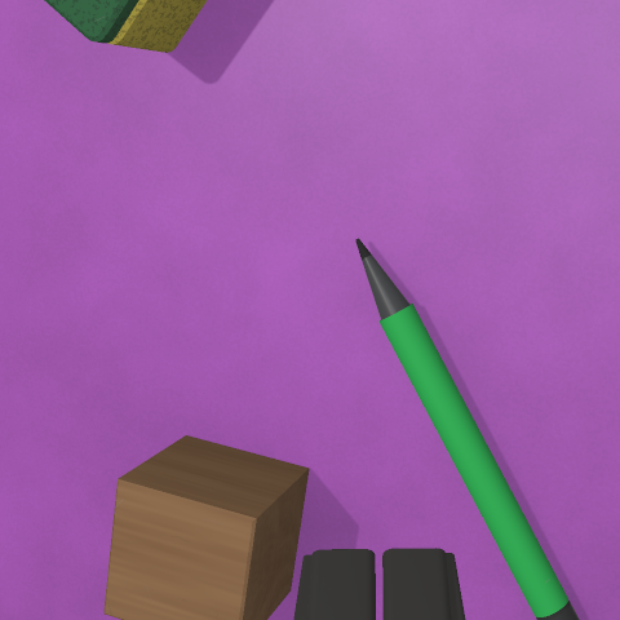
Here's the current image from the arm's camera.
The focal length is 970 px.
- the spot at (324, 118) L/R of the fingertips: left
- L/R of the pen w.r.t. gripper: right
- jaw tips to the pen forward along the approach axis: 85 mm
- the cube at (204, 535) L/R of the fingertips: left
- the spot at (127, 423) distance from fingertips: 154 mm
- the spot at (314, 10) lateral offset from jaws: 15 mm to the left
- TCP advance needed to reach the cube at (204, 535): 69 mm
